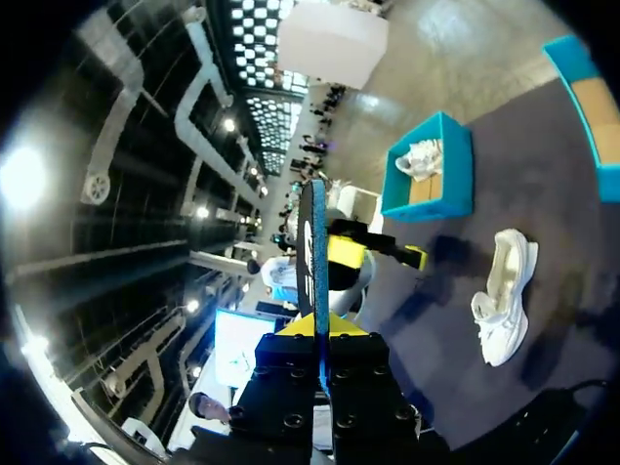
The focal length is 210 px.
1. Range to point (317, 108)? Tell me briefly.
Looks like 6.7m.
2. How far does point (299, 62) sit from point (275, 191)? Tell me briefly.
Looks like 4.8m.
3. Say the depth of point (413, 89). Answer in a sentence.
That's 2.2m.
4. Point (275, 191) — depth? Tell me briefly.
About 7.7m.
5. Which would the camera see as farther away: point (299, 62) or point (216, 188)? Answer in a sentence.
Point (216, 188) sits farther back.
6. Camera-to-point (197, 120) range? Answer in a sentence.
The camera is 4.9m from point (197, 120).
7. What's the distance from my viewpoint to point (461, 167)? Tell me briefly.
About 0.4m from the camera.
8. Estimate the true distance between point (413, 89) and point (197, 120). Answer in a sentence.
It's about 5.8m.
